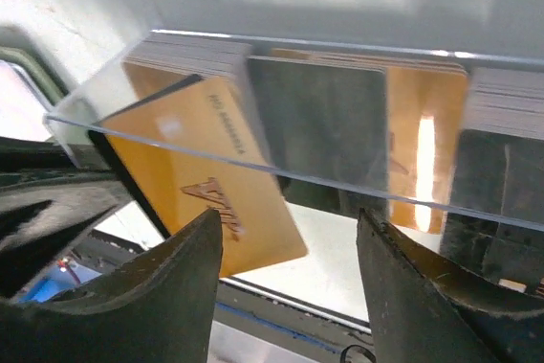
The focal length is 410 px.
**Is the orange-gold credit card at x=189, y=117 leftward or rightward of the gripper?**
Left

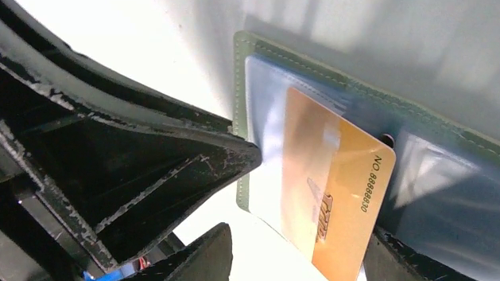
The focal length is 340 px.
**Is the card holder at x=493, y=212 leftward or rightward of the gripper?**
Right

